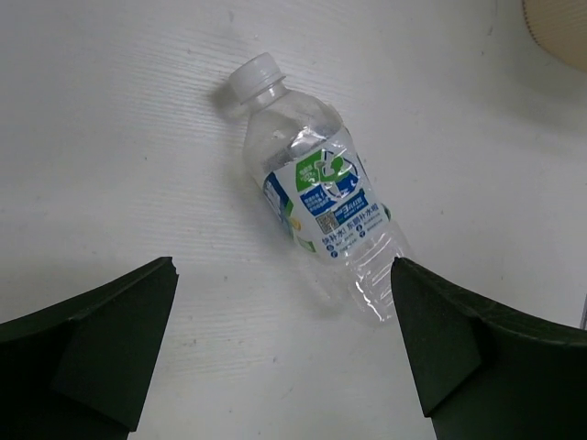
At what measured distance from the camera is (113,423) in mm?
100

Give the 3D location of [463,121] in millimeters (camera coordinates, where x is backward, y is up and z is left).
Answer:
(-328, 95, -154)

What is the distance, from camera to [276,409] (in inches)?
11.48

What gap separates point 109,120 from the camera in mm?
212

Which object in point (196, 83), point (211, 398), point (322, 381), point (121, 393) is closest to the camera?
point (121, 393)

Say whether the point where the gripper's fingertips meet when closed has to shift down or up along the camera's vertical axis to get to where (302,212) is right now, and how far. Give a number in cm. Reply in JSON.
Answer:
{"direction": "up", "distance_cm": 2.4}

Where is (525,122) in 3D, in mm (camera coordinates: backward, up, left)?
(-363, 105, -234)

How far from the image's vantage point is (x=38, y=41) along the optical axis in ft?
0.63

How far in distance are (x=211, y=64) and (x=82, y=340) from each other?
19.6 cm

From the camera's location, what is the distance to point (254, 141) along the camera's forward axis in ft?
0.72

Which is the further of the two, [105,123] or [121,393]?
[105,123]

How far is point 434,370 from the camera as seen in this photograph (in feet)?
0.34

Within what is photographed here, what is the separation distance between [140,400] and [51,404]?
4.6cm

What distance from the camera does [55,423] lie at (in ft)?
0.26

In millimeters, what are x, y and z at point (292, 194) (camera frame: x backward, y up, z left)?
(-207, 18, 2)

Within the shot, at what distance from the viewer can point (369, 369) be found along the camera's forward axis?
32.6 centimetres

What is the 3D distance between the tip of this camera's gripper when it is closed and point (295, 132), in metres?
0.09

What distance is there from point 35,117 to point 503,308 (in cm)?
23.9

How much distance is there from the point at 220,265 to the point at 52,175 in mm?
115

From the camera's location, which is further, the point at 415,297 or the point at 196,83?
the point at 196,83

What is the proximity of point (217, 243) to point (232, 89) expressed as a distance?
105 mm

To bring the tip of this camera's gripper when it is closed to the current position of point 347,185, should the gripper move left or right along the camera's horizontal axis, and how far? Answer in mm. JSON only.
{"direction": "right", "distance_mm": 36}

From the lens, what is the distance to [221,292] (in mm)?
257

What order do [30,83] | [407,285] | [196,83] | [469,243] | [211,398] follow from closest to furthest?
[407,285] → [30,83] → [196,83] → [211,398] → [469,243]

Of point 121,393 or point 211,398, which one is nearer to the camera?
point 121,393

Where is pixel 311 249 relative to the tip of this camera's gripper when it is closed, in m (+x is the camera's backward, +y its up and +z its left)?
(-0.072, 0.001, -0.015)

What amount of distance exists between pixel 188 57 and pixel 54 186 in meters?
0.11
